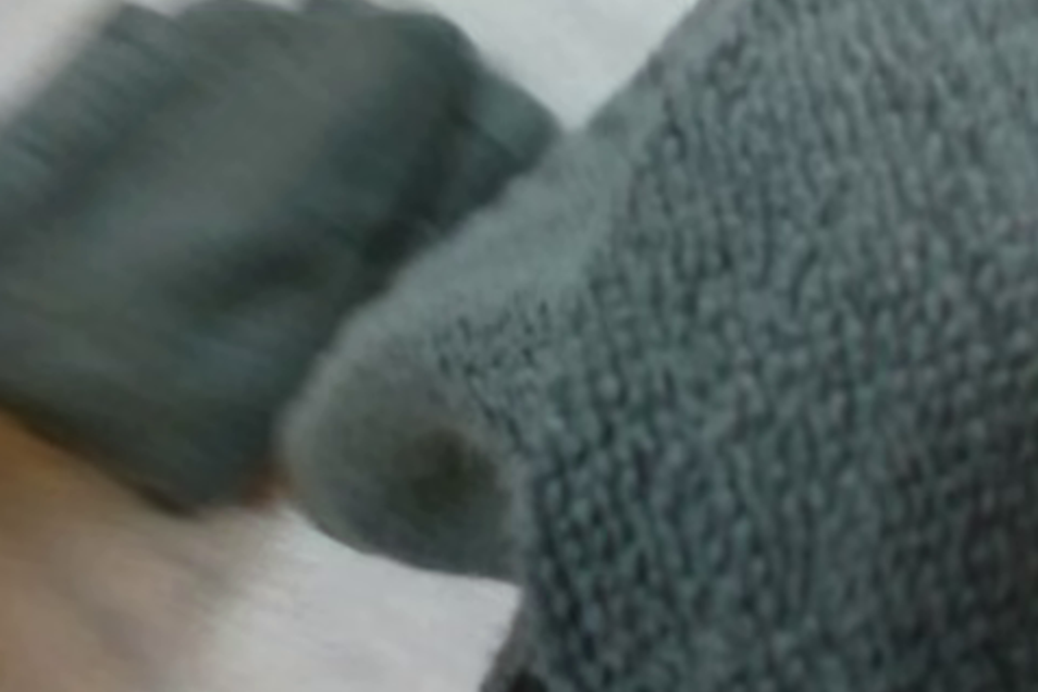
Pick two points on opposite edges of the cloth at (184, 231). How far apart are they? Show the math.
Physical size ≈ 14.8 cm
Opposite edges: (24, 419), (378, 7)
Size in pixels = √((378 − 24)² + (419 − 7)²) = 543 px
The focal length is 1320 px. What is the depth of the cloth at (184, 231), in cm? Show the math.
Depth = focal length × physical size / size in pixels = 1320 × 14.8 / 543 = 36.0 cm
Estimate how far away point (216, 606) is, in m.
0.359
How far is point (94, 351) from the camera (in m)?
0.332
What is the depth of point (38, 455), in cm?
39.7
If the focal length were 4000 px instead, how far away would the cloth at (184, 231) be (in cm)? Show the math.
Depth = focal length × physical size / size in pixels = 4000 × 14.8 / 543 = 109.0 cm
